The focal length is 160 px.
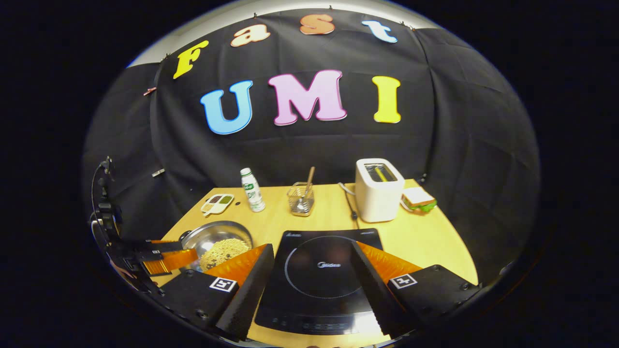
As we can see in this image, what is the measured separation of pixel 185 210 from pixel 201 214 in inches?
19.48

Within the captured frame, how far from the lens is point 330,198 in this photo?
67.3 cm

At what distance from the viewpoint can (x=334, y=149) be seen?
855mm

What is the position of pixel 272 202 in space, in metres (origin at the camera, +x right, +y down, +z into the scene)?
(-0.175, 0.131, 0.698)

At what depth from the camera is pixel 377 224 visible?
0.471 metres

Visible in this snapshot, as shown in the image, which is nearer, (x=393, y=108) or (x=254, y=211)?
(x=254, y=211)

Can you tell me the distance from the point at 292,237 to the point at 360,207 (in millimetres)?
273

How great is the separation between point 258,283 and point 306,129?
82.3 cm

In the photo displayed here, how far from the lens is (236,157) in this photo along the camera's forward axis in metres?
0.870

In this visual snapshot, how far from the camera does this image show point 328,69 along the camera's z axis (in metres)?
0.648

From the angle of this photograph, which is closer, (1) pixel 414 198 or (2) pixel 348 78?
(1) pixel 414 198

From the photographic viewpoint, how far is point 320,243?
1.237 feet

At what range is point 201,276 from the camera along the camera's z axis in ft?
0.198

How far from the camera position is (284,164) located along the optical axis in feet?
2.968

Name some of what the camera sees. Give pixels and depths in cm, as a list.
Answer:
- induction cooktop (314,275): 28.3 cm

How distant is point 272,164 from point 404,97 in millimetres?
937

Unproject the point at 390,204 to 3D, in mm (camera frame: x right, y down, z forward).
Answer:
(253, 93, 432)
